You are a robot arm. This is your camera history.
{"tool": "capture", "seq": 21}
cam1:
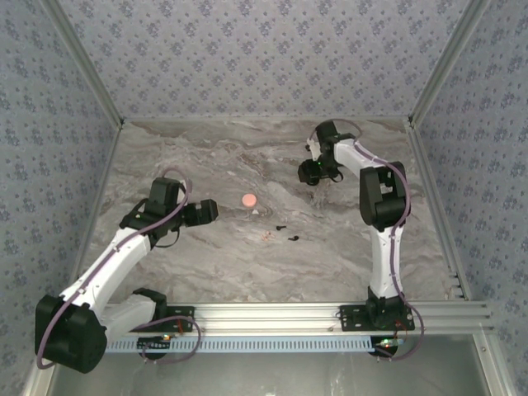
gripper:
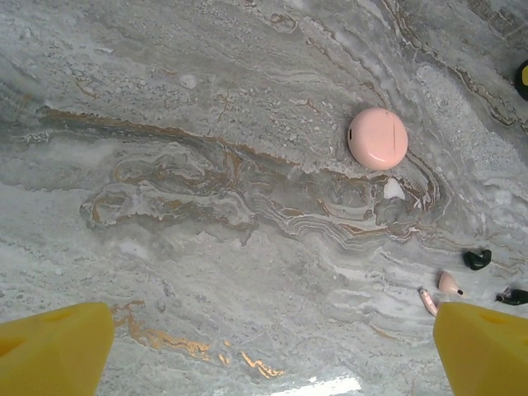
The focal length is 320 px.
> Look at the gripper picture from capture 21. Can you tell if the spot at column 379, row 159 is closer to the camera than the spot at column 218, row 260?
No.
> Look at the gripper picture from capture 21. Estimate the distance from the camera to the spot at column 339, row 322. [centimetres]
Approx. 23.2 cm.
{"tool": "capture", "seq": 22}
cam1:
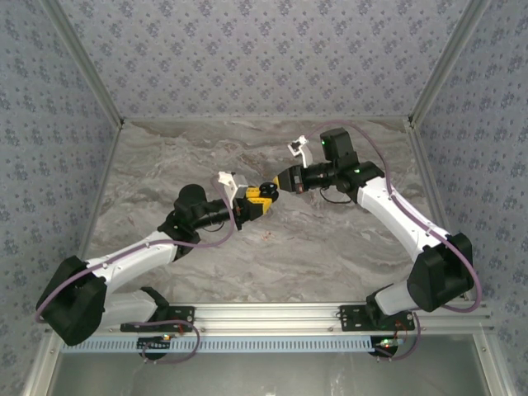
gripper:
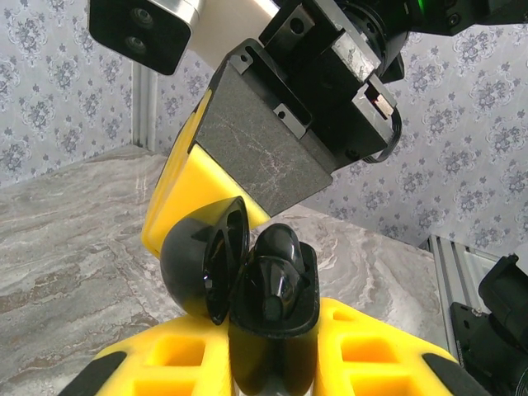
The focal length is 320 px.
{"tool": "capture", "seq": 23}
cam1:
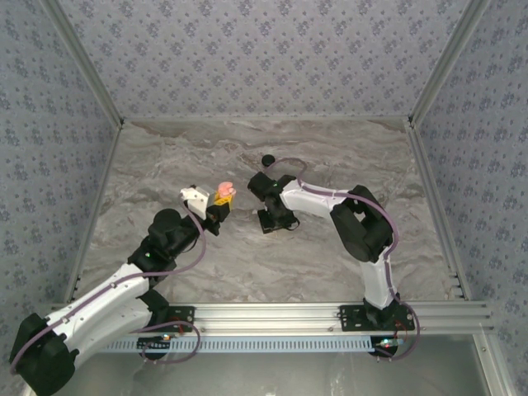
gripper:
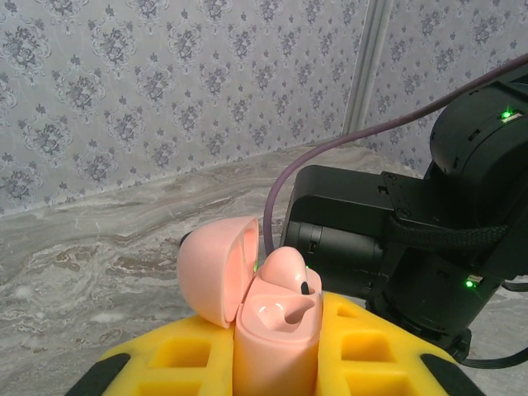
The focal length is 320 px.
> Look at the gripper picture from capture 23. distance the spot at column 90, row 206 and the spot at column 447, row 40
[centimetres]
Approx. 78.4 cm.
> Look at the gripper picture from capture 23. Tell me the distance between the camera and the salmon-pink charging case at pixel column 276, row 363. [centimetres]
Approx. 6.8 cm.
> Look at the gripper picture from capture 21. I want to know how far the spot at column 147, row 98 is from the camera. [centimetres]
Approx. 20.8 cm.
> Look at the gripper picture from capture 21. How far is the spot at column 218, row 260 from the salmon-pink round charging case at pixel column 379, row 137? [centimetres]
Approx. 14.9 cm.
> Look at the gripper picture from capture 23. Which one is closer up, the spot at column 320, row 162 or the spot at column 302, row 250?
The spot at column 302, row 250.
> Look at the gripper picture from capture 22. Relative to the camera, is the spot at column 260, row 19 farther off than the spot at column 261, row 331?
Yes.
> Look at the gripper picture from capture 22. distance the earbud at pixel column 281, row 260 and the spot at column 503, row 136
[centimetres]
Approx. 68.8 cm.
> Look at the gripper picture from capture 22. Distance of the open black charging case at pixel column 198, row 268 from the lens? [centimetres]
Approx. 6.8 cm.
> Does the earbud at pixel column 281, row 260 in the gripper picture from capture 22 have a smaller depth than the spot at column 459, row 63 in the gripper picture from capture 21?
Yes.
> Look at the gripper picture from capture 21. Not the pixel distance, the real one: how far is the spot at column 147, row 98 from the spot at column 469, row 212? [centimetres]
Approx. 28.6 cm.
